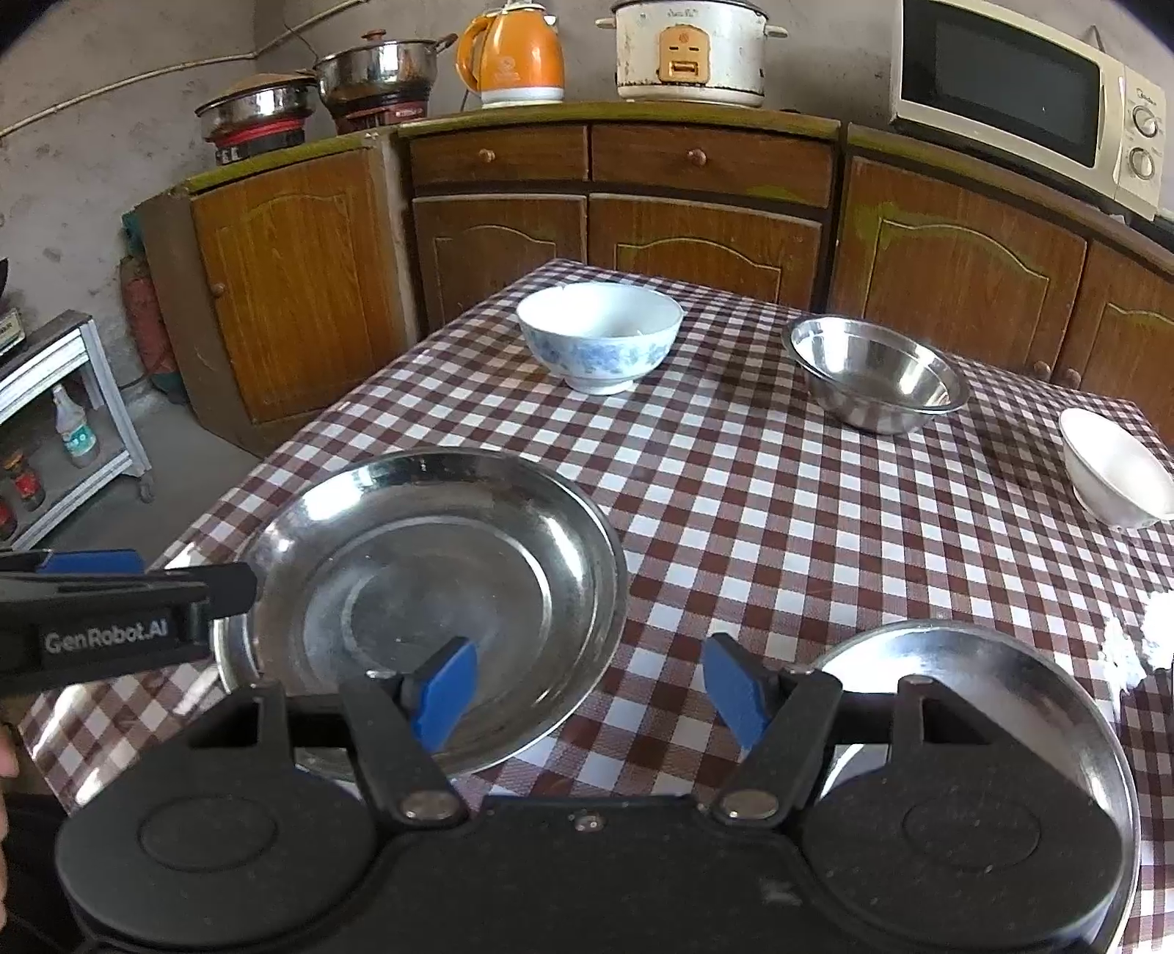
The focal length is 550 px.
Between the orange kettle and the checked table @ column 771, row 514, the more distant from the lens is the orange kettle.
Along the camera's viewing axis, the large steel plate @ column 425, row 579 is 288 millimetres out.
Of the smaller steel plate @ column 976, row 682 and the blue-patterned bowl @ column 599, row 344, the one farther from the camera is the blue-patterned bowl.
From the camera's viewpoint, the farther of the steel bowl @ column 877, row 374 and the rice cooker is the rice cooker.
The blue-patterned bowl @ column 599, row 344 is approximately 112 millimetres in width.
